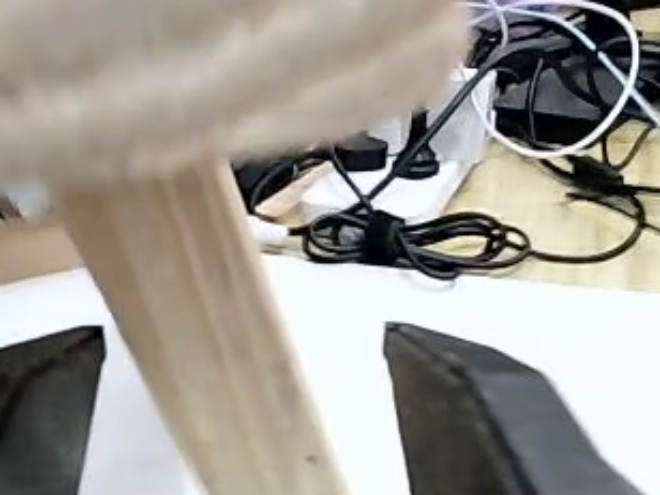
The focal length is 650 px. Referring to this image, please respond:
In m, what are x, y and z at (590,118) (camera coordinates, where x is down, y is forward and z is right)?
(-0.105, 0.588, 0.213)

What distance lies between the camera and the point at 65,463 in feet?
0.267

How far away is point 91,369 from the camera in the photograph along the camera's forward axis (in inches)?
3.63

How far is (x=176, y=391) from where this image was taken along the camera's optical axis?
3.46 inches

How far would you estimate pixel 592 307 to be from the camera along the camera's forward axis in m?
0.375

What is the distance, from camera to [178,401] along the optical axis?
89mm

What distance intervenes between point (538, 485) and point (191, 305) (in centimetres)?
4.6

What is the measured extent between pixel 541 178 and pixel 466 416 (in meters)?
0.498

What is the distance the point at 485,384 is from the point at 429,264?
0.340 metres

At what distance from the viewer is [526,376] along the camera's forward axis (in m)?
0.078

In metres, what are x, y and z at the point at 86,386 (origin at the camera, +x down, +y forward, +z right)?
(0.021, 0.091, -0.036)

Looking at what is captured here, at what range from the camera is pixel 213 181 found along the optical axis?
0.080m

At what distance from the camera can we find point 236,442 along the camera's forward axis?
9.2cm

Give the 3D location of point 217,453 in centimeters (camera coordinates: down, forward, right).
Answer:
(3.0, 9.2, -1.6)

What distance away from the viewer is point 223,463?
9.3 cm

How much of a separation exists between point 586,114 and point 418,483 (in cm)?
55.8

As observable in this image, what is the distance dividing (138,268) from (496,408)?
0.046m
